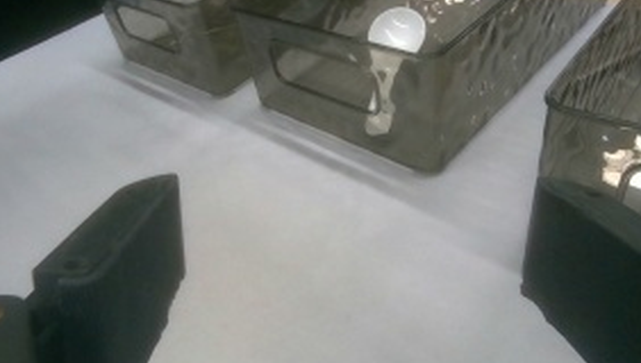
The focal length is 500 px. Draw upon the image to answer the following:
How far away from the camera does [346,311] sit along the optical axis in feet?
0.735

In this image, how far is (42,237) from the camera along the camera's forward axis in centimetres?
29.3

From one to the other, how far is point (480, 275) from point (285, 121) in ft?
0.568

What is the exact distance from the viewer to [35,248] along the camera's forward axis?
286mm

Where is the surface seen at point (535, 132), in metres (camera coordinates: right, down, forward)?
(0.126, -0.029, 0.293)

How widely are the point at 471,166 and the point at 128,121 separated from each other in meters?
0.254

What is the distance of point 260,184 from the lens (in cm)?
29.7

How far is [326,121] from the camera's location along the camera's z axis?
312 mm

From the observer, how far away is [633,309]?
0.066 m

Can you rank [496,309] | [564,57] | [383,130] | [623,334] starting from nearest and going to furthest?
[623,334] → [496,309] → [383,130] → [564,57]

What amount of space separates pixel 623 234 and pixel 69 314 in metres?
0.075

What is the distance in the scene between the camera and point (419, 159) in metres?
0.275

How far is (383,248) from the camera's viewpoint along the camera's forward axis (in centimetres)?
24.8

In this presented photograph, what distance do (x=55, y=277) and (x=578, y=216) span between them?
0.244ft

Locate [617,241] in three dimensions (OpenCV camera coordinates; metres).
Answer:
(0.040, 0.008, 0.068)

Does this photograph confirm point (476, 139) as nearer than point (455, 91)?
No

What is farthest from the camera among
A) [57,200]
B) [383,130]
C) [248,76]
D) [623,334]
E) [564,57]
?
[248,76]

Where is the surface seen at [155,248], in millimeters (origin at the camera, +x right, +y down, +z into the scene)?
(-27, 11, 82)

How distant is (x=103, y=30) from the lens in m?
0.514

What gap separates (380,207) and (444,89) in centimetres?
7.0

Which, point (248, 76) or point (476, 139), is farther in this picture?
point (248, 76)

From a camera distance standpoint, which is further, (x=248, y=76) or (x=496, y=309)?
(x=248, y=76)
